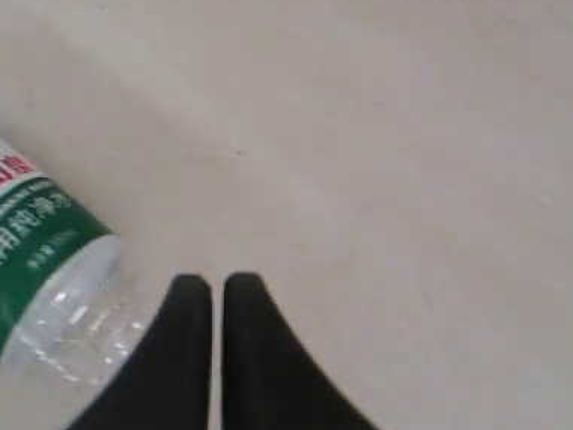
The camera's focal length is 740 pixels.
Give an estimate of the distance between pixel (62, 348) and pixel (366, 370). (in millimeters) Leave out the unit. 128
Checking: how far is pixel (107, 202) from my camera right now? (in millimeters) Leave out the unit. 331
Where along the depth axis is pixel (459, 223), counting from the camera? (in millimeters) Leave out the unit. 326
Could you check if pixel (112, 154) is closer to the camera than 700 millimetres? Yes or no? yes
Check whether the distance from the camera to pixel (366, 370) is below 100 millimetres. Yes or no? no
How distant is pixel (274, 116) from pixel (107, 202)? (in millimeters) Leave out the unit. 85
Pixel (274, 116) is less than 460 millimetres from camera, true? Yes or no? yes
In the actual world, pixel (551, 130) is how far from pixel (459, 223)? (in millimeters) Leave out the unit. 58
